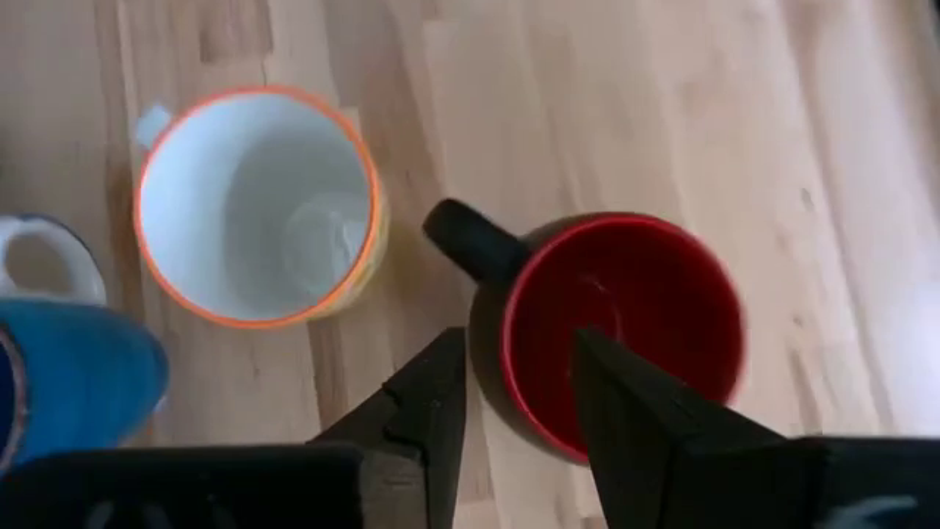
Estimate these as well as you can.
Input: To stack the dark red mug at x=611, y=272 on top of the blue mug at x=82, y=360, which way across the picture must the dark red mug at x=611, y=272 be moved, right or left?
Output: left
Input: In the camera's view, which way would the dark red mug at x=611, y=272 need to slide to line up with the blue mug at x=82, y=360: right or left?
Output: left
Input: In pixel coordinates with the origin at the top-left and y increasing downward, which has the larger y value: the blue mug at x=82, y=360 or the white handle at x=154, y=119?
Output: the blue mug
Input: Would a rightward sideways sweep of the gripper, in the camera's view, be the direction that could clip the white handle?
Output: no
